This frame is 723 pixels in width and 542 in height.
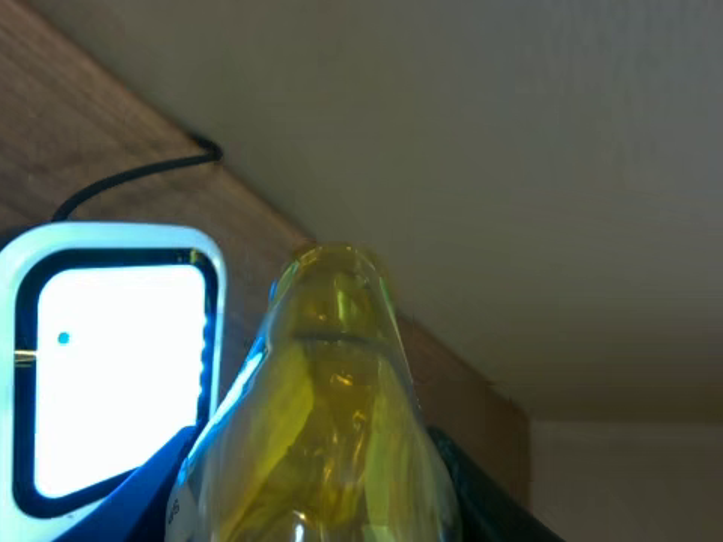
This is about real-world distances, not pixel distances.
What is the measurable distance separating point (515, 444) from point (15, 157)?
68.9 centimetres

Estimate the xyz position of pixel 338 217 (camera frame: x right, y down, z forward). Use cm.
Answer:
(-1.8, -3.9, 35.9)

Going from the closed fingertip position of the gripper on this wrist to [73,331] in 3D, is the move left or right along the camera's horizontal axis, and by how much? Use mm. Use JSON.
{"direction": "left", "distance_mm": 78}

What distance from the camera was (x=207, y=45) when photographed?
0.24 metres

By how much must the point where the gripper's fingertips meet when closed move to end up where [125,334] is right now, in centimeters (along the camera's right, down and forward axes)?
(-6.9, -1.3, 6.2)

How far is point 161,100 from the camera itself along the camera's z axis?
0.27 meters

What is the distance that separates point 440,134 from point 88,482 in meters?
0.23

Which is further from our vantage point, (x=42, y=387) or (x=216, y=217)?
(x=216, y=217)

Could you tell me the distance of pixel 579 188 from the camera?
1.009 feet

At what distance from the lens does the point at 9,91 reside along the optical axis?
0.21 m

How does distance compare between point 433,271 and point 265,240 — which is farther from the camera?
point 433,271

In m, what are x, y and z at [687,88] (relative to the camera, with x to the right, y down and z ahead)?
(0.149, -0.084, 0.239)

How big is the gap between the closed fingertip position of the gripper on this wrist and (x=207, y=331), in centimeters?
10.4

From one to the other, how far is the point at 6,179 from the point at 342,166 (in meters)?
0.18

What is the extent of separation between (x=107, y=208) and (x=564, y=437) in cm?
70.6

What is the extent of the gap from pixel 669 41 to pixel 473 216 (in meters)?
0.15

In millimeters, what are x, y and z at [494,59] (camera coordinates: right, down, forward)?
(61, -98, 233)

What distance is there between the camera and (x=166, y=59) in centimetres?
24.8

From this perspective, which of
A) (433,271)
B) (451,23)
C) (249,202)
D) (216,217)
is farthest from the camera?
(433,271)

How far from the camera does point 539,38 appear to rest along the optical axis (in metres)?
0.22

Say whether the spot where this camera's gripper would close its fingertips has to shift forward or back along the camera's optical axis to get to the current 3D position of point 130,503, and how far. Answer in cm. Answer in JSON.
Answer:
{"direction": "back", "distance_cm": 3.4}

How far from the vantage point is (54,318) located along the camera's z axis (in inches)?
5.31

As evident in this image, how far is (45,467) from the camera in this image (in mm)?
139

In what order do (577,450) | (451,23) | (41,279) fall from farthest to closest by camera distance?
(577,450)
(451,23)
(41,279)

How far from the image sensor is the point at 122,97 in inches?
10.29

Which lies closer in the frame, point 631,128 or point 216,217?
point 631,128

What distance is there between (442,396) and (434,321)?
0.296ft
